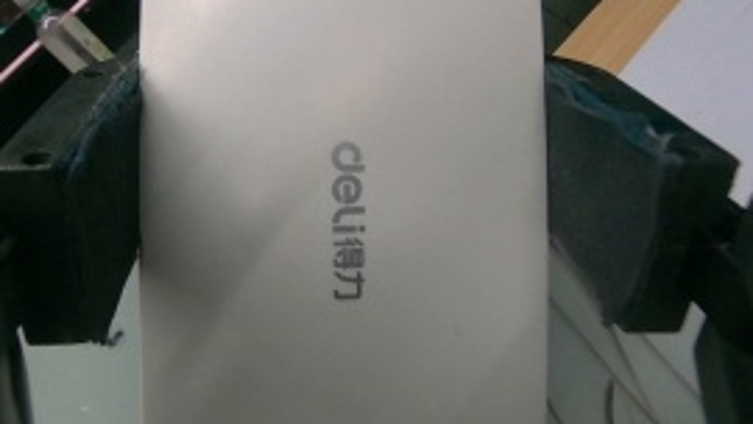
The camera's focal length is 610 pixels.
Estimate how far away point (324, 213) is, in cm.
9.3
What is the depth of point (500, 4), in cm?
9.1
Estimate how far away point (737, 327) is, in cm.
6.3
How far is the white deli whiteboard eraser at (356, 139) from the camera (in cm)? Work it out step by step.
Real size: about 6.2 cm
Opposite edges: (143, 139), (542, 139)
Size in the image = 542 - 143 = 399 px
Distance = focal length * real size / size in the image = 610 * 6.2 / 399 = 9.5 cm
